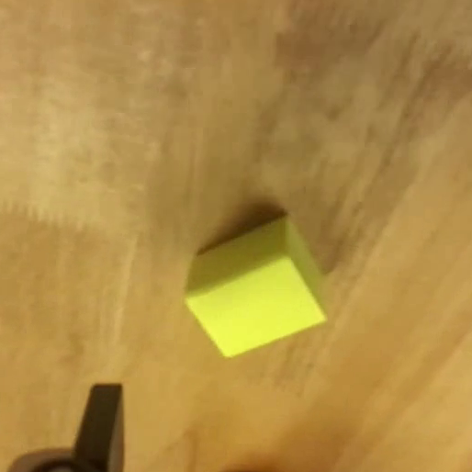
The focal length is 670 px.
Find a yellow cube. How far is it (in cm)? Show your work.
Pixel: (252, 287)
Endpoints: (232, 240), (276, 339)
Apparent size = √((276 − 232)² + (339 − 240)²) = 108 px
Physical size ≈ 3.4 cm
Distance = focal length × physical size / apparent size = 670 × 3.4 / 108 = 21.1 cm
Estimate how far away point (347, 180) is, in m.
0.20
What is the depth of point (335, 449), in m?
0.28
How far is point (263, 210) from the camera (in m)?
0.21
